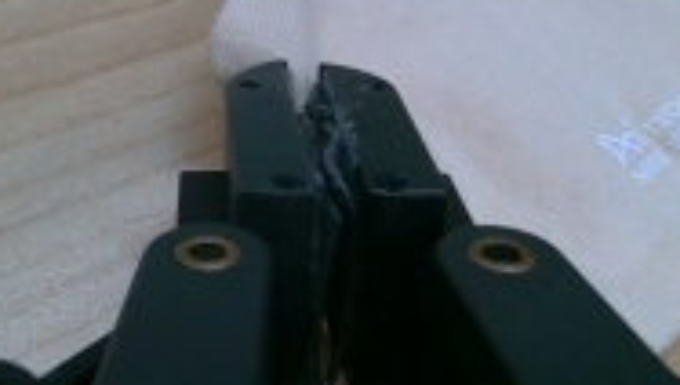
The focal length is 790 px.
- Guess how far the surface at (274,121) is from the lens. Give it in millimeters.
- 89 mm
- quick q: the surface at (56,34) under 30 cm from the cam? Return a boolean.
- true
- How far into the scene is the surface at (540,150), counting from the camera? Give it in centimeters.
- 12.2 cm
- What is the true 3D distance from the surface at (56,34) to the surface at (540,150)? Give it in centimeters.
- 7.6 cm
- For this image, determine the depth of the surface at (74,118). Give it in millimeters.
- 112 mm
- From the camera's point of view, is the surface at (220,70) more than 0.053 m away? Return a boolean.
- true
